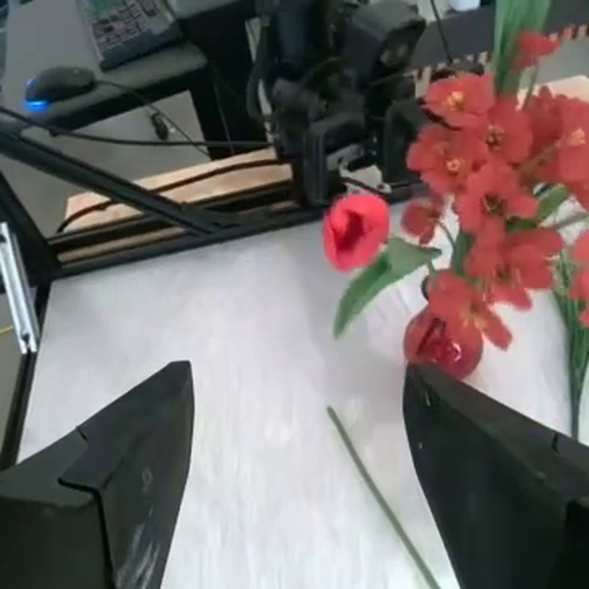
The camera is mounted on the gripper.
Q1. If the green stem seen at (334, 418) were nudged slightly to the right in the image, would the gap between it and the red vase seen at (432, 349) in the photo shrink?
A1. Yes.

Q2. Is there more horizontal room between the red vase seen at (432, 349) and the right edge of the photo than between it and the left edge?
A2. No.

